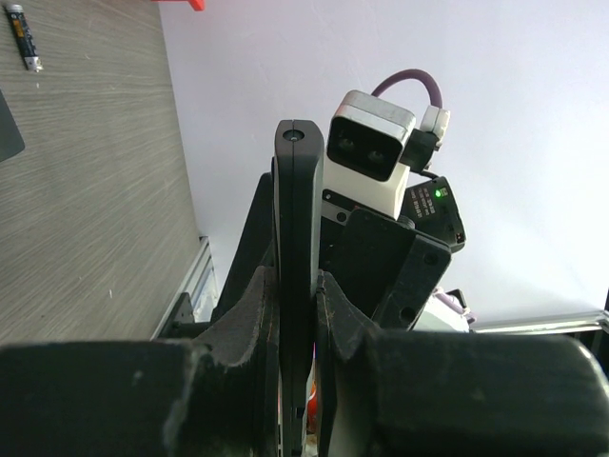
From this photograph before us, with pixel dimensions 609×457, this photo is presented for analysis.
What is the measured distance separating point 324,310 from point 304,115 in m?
0.64

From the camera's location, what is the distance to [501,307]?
88.0cm

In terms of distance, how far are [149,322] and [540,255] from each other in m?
0.82

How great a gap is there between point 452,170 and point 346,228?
0.61 meters

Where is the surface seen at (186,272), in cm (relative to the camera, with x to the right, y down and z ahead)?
(-20.0, 7.1, 63.0)

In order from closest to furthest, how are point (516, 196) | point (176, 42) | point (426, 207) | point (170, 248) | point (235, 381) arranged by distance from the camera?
point (235, 381) → point (426, 207) → point (170, 248) → point (176, 42) → point (516, 196)

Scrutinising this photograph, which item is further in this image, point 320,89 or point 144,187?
point 320,89

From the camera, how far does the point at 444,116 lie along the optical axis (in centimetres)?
21.3

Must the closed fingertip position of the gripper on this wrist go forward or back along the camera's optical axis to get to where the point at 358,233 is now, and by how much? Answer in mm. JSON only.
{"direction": "forward", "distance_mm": 67}

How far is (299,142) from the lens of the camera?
0.10 meters

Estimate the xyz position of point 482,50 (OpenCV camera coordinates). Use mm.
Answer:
(327, -331, 681)

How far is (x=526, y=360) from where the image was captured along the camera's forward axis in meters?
0.03

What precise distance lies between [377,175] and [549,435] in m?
0.20

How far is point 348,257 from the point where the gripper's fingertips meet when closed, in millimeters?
74

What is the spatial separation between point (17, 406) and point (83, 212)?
0.35m

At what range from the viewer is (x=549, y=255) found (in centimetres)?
84.1

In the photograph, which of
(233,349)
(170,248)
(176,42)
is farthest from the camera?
(176,42)

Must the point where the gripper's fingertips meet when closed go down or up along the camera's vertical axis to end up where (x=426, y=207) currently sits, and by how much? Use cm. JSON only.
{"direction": "up", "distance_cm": 3.6}

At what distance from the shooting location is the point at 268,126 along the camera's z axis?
2.290 feet

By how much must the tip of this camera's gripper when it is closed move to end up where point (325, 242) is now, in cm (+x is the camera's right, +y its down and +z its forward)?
(1.6, -1.1, 8.1)

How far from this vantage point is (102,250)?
35.9 cm

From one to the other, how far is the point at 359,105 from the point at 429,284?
103 millimetres

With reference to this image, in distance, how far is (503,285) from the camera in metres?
0.86

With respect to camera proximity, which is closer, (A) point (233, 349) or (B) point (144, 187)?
(A) point (233, 349)

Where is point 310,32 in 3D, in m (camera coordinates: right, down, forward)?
(0.009, -0.346, 0.650)

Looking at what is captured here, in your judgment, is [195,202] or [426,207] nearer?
[426,207]

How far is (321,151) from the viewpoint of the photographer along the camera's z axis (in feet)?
0.31
